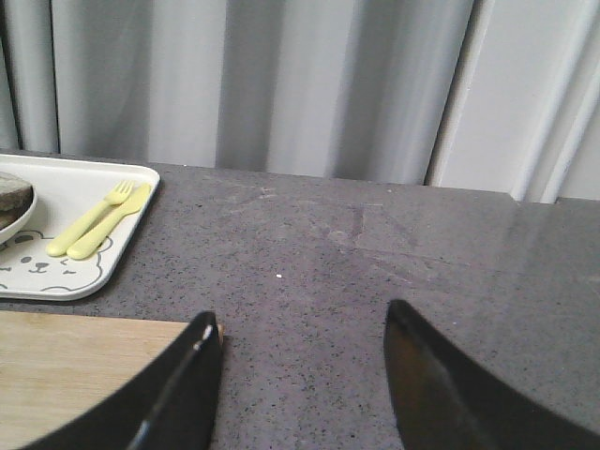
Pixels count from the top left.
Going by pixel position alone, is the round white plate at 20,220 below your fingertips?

No.

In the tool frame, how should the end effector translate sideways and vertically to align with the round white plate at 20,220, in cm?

It's 27.9 cm to the left and 9.6 cm down in the gripper's frame.

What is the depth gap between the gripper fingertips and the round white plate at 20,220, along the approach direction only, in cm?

Roughly 32.9 cm ahead of the tips.

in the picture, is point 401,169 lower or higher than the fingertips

In the picture, point 401,169 appears higher than the fingertips.

